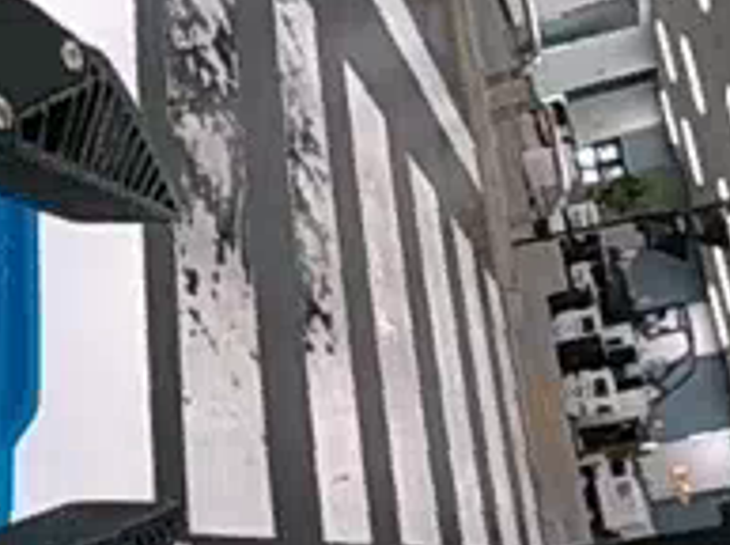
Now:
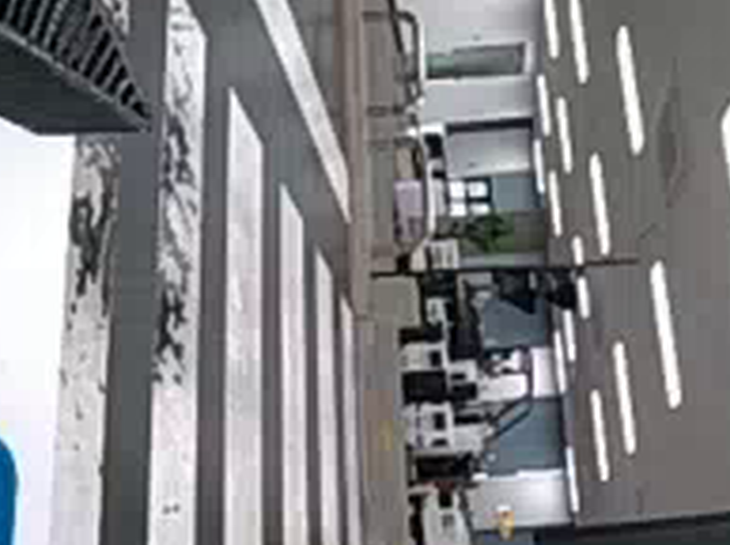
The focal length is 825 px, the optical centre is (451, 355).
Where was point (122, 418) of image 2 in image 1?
[280, 387]
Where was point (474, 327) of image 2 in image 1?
[624, 291]
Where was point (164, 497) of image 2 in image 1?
[332, 467]
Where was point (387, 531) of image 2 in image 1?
[562, 505]
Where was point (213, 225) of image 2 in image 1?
[346, 194]
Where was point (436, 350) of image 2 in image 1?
[588, 315]
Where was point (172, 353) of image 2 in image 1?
[321, 323]
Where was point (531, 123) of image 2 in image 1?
[655, 73]
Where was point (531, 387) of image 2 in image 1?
[692, 345]
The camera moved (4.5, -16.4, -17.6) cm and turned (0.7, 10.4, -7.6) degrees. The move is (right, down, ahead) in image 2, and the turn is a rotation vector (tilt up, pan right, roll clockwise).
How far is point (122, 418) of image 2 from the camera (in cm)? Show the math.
In image 1: (280, 387)
Lens distortion: small
Without the rotation = (280, 387) rotated by (-0.7, -10.4, 7.6) degrees = (113, 365)
Disparity in y = 365 - 418 = -53 px
Pixels from centre = 365 - 355 = 10 px
Depth = (focal length * move down - pixels from centre * move ahead) / disparity = (825 * (-16.4) - 10 * (-17.6)) / (-53) = (-13530 - (-176)) / (-53) = -13354 / (-53) = 252.0 cm
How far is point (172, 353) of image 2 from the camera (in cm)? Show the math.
In image 1: (321, 323)
Lens distortion: small
Without the rotation = (321, 323) rotated by (-0.7, -10.4, 7.6) degrees = (167, 304)
Disparity in y = 304 - 353 = -49 px
Pixels from centre = 304 - 355 = -51 px
Depth = (focal length * move down - pixels from centre * move ahead) / disparity = (825 * (-16.4) - (-51) * (-17.6)) / (-49) = (-13530 - 897.6) / (-49) = -14427.6 / (-49) = 294.4 cm
